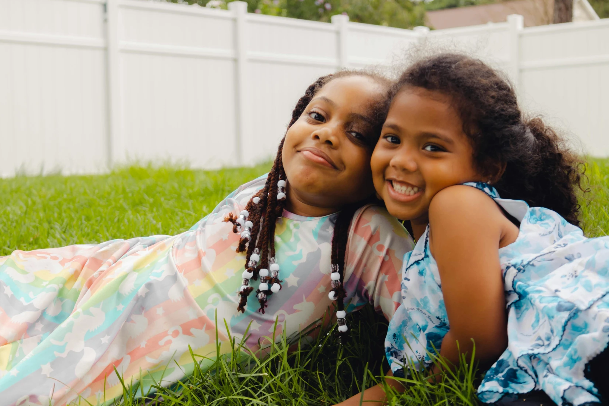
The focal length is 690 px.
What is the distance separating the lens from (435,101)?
1525 mm

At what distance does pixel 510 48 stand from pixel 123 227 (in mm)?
8197

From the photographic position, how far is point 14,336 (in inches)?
71.0

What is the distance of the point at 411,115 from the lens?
1539 mm

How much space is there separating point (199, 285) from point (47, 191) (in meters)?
2.93

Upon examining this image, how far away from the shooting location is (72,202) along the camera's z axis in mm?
4012

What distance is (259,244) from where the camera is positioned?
1.82 m

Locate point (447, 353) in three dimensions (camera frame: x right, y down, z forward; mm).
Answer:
(308, 325, 1496)

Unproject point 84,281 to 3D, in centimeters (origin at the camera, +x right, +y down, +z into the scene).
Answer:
(-63, 22, 196)

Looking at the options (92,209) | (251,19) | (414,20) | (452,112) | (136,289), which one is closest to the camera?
(452,112)

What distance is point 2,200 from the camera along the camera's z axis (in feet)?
13.6

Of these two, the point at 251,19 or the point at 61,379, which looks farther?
the point at 251,19

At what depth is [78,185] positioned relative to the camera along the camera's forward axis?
4.76m

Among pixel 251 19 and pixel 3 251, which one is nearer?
pixel 3 251

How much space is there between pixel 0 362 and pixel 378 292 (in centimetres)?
97

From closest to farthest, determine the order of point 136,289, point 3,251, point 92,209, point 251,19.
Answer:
point 136,289 → point 3,251 → point 92,209 → point 251,19

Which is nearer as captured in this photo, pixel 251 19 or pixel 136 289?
pixel 136 289

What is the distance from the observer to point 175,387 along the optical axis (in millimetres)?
1779

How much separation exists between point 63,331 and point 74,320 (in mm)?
37

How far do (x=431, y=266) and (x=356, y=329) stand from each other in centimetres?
54

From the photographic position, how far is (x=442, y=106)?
1.52m

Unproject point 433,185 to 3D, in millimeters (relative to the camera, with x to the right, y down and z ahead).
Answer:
(280, -37, 1500)

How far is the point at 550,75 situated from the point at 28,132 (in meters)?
6.97
